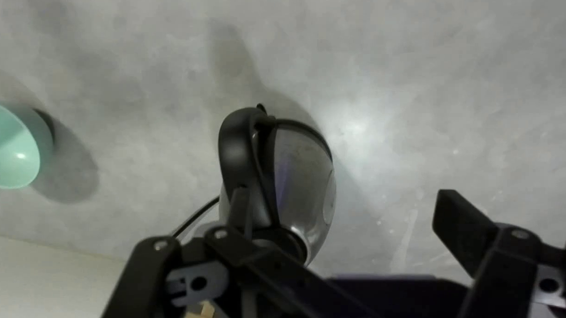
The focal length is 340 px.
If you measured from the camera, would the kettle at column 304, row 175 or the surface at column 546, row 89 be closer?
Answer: The kettle at column 304, row 175 is closest.
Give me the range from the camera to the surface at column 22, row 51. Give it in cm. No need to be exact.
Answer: Maybe 51 centimetres.
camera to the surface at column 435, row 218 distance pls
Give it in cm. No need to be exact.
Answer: Its depth is about 16 centimetres.
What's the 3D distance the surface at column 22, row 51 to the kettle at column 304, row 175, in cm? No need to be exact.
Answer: Approximately 47 centimetres.
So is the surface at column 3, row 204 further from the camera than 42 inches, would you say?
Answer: No
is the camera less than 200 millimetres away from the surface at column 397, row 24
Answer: No
